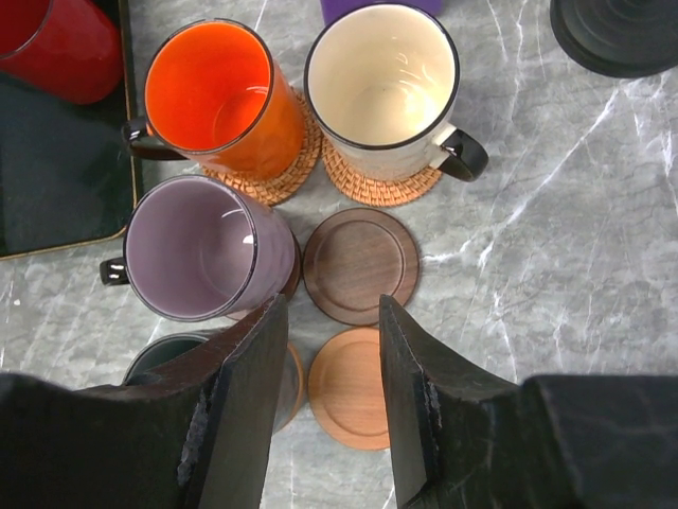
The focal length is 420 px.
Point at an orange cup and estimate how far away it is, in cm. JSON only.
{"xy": [222, 106], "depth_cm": 33.6}
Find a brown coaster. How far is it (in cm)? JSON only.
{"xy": [361, 257], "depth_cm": 31.8}
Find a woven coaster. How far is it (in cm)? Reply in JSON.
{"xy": [377, 193], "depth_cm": 32.0}
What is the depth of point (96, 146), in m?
0.374
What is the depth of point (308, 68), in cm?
24.3
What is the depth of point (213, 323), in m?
0.341
